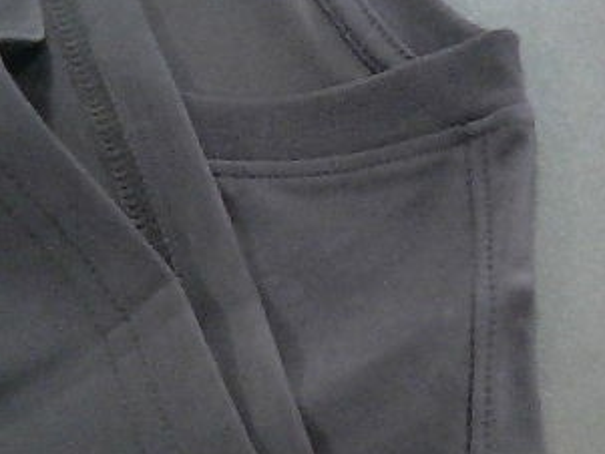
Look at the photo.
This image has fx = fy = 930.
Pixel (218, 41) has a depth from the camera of 22.5 cm.
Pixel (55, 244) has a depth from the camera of 20.7 cm.
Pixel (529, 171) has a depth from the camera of 19.9 cm.
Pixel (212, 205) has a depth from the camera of 20.8 cm.
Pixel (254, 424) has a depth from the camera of 18.6 cm.
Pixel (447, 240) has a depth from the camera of 19.6 cm.
